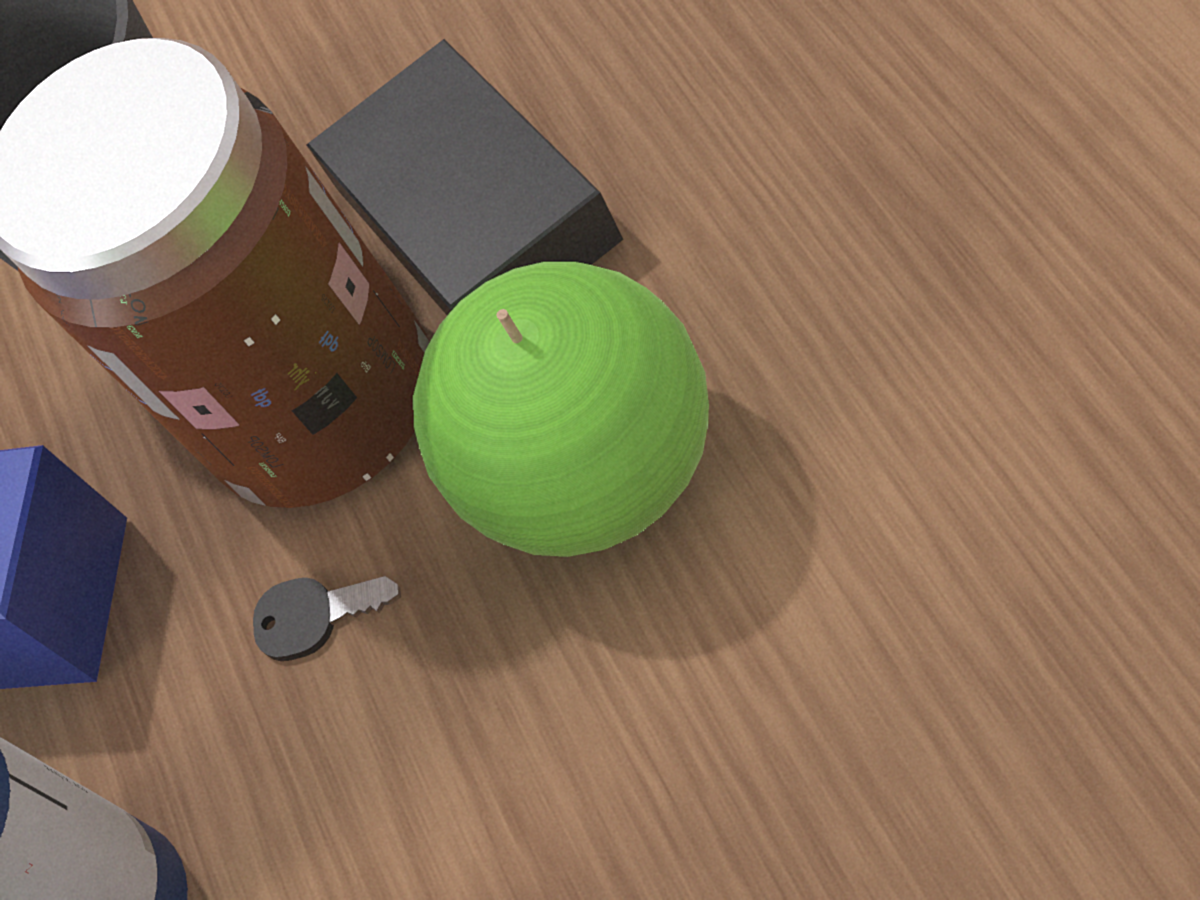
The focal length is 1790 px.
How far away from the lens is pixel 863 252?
1.501ft

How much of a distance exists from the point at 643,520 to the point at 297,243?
0.329 feet

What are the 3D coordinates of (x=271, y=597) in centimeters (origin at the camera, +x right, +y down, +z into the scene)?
(-8.4, 3.8, 45.6)

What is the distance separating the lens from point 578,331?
1.293 ft

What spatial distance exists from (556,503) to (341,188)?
0.15 m

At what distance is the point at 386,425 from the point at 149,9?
211mm

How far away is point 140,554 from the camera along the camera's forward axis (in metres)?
0.48

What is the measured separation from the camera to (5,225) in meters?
0.39

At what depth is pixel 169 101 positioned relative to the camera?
0.39 metres

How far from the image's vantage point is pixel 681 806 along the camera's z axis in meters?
0.40

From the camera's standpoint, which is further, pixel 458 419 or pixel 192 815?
pixel 192 815

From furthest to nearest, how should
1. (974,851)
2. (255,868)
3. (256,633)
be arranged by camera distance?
(256,633) > (255,868) > (974,851)

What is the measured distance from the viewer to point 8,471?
1.467ft

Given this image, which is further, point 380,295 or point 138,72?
point 380,295

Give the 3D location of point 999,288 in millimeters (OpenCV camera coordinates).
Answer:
(98, -40, 441)

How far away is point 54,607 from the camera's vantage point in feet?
1.47

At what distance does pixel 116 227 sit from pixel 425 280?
4.18 inches

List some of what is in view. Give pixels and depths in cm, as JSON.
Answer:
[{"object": "jar", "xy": [209, 271], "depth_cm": 38.6}, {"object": "key", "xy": [312, 613], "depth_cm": 45.1}]
